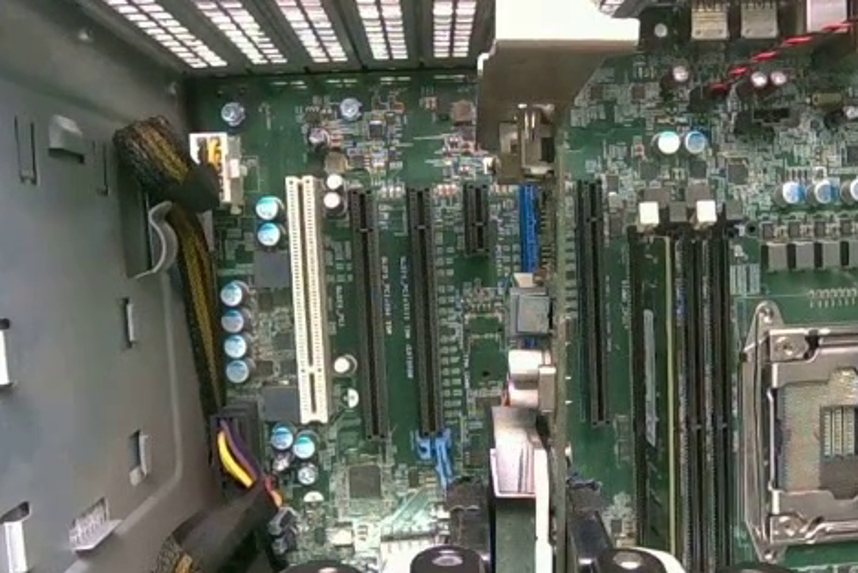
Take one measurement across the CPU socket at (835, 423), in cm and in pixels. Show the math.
Actual size: about 8.2 cm
Edge pixels: (832, 327), (839, 539)
Apparent size = sqrt((839 - 832)^2 + (539 - 327)^2) = 212 px
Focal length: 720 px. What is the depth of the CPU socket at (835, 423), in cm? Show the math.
Depth = focal length * actual size / apparent size = 720 * 8.2 / 212 = 27.8 cm
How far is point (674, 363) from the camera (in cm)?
26.8
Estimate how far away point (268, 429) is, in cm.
26.0
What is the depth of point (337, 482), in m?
0.26
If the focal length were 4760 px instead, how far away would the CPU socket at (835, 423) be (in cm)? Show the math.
Depth = focal length * actual size / apparent size = 4760 * 8.2 / 212 = 184.1 cm
